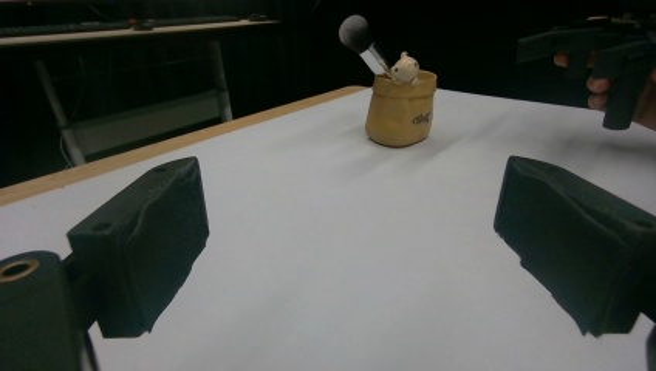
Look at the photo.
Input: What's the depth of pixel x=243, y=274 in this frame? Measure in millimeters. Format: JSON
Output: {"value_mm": 225}
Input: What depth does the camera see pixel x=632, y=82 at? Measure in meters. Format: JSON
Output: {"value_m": 0.339}
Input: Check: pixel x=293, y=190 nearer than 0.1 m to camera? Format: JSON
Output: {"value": false}
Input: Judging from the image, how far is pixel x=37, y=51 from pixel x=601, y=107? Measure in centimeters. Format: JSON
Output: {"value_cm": 118.2}
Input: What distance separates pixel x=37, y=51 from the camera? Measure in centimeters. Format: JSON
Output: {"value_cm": 85.3}
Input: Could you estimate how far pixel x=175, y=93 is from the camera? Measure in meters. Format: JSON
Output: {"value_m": 1.775}
